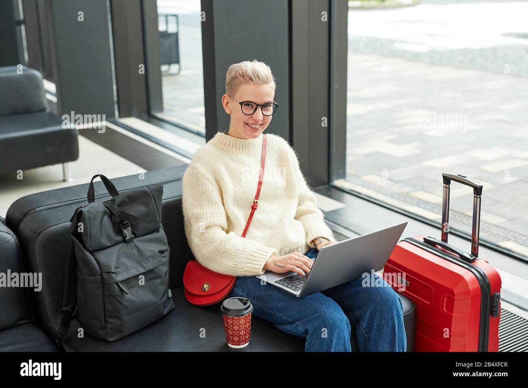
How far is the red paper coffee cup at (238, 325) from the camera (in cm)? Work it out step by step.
Opposite edges: (236, 296), (236, 348)
Actual span: about 16.4 cm
Apparent span = 348 - 296 = 52 px
Focal length: about 600 px
Depth = focal length * actual span / apparent span = 600 * 16.4 / 52 = 189.2 cm
